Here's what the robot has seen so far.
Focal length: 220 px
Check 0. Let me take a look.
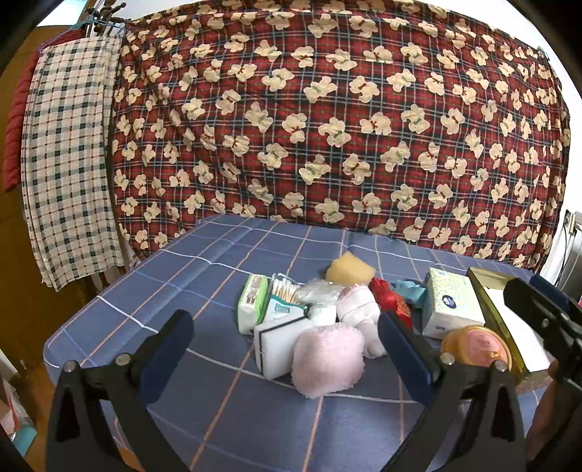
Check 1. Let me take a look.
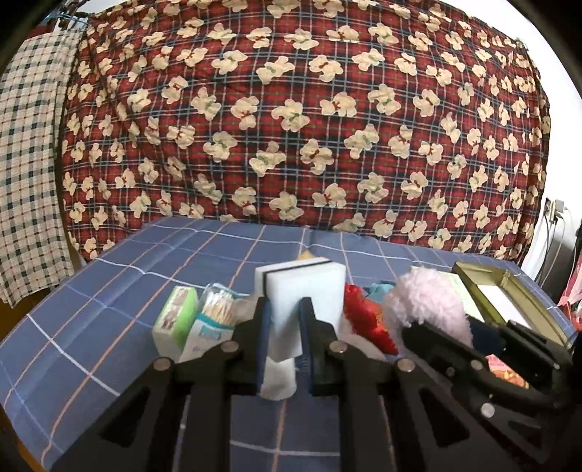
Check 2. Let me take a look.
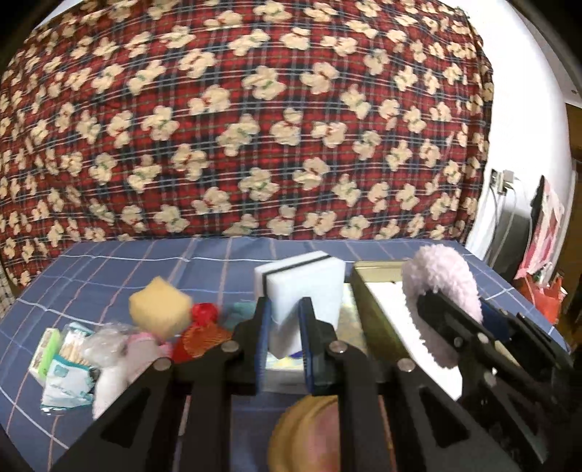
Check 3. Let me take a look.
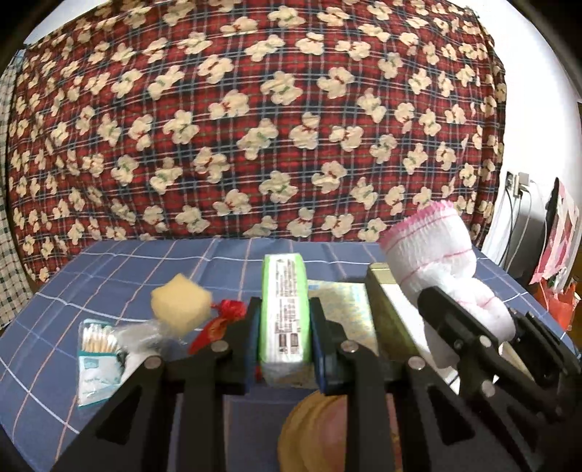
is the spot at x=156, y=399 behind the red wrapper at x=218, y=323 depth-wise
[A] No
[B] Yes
[A] No

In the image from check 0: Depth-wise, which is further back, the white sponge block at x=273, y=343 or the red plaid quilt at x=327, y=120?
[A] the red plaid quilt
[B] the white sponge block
[A] the red plaid quilt

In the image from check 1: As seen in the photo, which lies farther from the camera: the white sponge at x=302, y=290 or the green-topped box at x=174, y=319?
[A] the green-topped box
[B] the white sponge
[A] the green-topped box

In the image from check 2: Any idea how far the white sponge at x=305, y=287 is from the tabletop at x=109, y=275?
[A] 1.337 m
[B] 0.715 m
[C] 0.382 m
[C] 0.382 m

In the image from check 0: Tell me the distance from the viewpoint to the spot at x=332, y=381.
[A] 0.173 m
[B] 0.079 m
[A] 0.173 m

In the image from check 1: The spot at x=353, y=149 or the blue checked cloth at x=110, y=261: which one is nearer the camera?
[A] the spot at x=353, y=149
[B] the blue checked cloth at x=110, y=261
[B] the blue checked cloth at x=110, y=261

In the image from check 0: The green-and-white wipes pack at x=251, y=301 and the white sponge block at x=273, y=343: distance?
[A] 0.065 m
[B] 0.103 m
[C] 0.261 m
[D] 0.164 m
[A] 0.065 m

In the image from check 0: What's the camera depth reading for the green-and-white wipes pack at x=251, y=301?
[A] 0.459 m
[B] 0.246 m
[B] 0.246 m

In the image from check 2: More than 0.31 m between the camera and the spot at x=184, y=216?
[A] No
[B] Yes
[B] Yes

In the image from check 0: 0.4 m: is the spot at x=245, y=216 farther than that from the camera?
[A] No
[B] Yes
[B] Yes

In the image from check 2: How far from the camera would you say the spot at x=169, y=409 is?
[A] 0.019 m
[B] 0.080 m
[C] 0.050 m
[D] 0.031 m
[C] 0.050 m

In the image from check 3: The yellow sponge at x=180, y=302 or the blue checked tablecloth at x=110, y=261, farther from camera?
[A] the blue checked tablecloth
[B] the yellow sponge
[A] the blue checked tablecloth

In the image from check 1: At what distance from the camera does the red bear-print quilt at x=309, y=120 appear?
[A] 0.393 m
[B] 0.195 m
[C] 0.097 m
[A] 0.393 m

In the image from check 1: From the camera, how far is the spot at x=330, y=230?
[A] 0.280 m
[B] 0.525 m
[B] 0.525 m

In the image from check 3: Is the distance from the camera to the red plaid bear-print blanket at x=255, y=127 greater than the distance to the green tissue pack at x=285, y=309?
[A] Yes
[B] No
[A] Yes

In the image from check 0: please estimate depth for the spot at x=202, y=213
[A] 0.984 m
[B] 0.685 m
[B] 0.685 m

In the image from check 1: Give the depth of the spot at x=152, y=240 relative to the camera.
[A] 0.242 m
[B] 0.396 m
[B] 0.396 m

